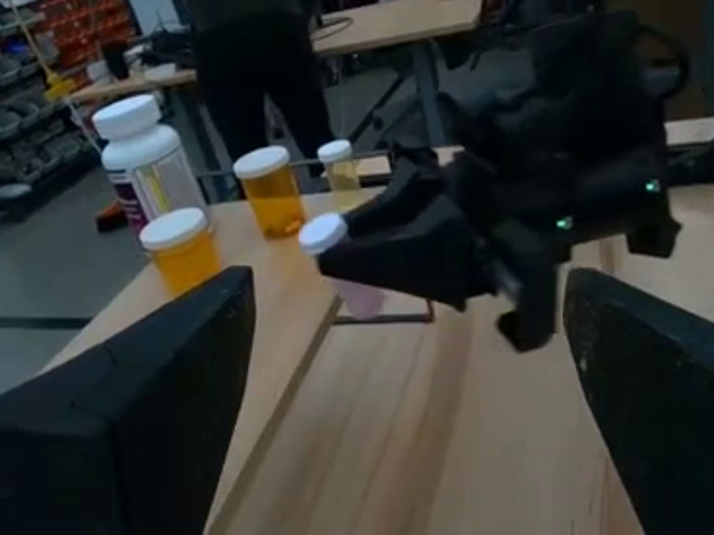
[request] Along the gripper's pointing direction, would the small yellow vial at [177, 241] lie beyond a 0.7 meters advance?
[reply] No
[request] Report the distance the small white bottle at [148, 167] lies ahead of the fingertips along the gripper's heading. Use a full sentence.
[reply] The forward offset of the small white bottle at [148, 167] from the gripper's fingertips along the approach axis is 0.382 meters.
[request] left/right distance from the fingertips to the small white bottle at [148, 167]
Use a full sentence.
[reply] Seen from the wrist camera, the small white bottle at [148, 167] is offset from the fingertips by 0.185 meters to the left.
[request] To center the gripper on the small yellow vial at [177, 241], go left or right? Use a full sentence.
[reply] From the hand's current position, the small yellow vial at [177, 241] is to the left.
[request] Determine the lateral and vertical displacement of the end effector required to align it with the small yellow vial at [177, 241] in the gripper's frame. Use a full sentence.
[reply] Aligning the claw with the small yellow vial at [177, 241] in the gripper frame takes 0.136 meters to the left and 0.118 meters down.
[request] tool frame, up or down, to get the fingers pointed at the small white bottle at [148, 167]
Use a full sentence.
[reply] In the tool frame, pointing straight at the small white bottle at [148, 167] requires the gripper to move down.
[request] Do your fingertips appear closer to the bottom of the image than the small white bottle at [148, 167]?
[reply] Yes.
